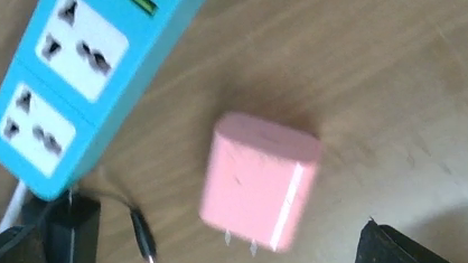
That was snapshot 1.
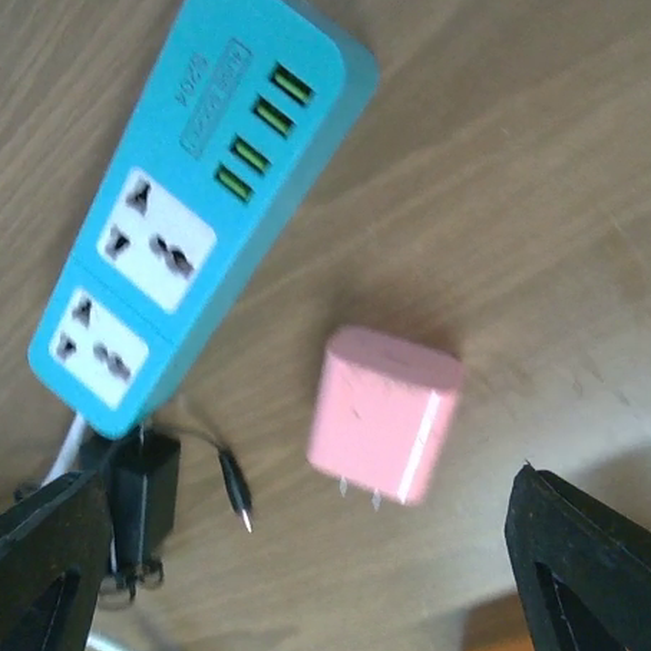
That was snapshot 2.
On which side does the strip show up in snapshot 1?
left
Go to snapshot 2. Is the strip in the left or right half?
left
